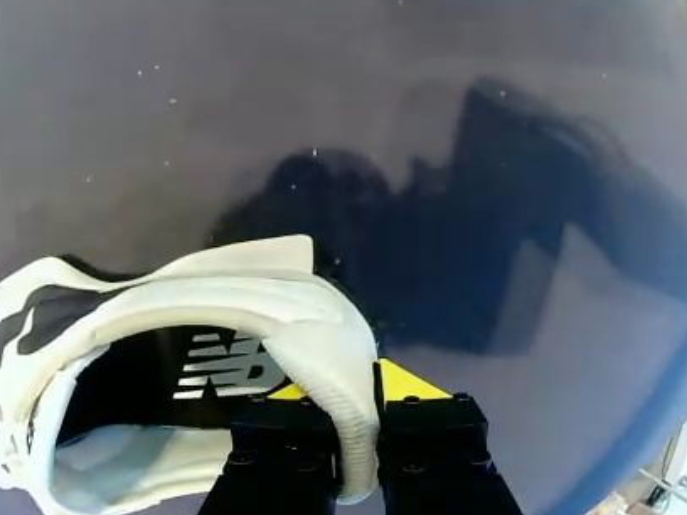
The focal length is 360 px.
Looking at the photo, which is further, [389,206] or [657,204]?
[657,204]

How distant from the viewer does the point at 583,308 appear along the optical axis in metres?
0.23

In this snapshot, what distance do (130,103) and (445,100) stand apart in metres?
0.19

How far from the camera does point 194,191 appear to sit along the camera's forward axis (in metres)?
0.18

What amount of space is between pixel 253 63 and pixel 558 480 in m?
0.43

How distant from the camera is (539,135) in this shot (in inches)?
8.13

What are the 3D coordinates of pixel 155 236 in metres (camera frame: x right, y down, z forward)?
(-0.105, -0.010, 0.179)

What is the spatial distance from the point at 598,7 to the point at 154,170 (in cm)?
39.6

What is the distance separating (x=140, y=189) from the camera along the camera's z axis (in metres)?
0.17

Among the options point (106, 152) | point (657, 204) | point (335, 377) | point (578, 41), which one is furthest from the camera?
point (657, 204)

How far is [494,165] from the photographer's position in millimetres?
203

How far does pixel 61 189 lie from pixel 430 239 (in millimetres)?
231

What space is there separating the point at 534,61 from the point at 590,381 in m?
0.27

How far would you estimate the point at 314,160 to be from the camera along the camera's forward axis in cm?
18.7

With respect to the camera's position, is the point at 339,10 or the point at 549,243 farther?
the point at 549,243

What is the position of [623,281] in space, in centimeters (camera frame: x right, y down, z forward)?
(23.8, 2.6, 23.4)

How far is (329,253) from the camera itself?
0.19 meters

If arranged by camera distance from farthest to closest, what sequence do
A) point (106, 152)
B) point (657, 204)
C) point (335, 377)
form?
1. point (657, 204)
2. point (106, 152)
3. point (335, 377)

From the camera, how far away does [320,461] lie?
73 mm

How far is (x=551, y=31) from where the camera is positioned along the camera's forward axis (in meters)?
0.20

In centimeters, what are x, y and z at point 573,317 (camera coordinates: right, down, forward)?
(17.3, 4.9, 22.6)

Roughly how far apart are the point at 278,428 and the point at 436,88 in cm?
19.8
